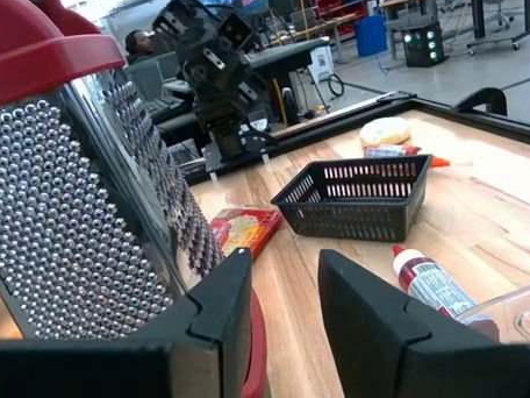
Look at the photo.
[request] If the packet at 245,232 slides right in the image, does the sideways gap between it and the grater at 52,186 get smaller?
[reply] no
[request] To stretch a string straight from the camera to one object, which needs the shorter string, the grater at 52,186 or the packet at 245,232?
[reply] the grater
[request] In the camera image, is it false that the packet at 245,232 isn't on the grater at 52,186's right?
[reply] yes
